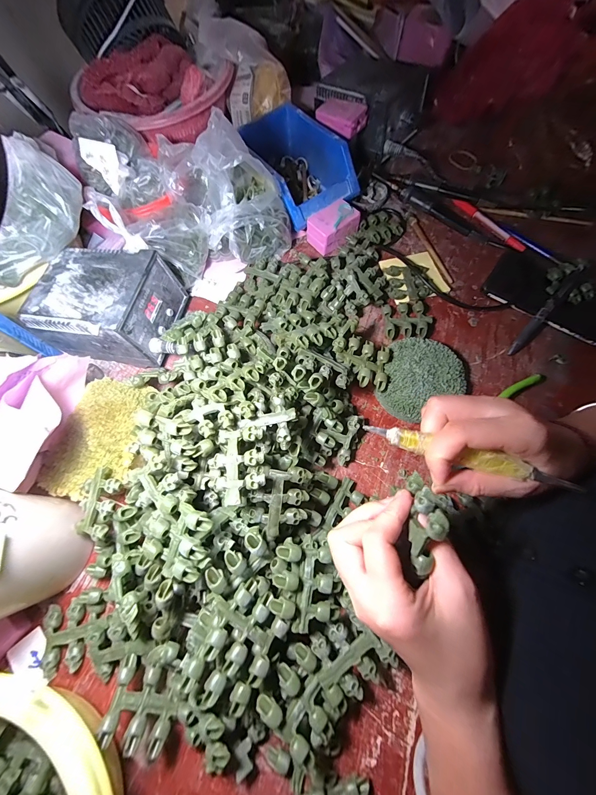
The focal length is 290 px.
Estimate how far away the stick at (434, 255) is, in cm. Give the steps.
Edge pixels: (410, 216), (451, 286)
Physical size across the line of sight ≈ 11.9 cm
Size in pixels = sqrt((451 - 410)^2 + (286 - 216)^2) = 81 px
Depth = focal length * physical size / size in pixels = 290 * 11.9 / 81 = 42.6 cm
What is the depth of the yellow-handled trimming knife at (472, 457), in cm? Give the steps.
Edge pixels: (365, 431), (574, 484)
Physical size across the line of sight ≈ 16.1 cm
Size in pixels = sqrt((574 - 365)^2 + (484 - 431)^2) = 216 px
Depth = focal length * physical size / size in pixels = 290 * 16.1 / 216 = 21.6 cm
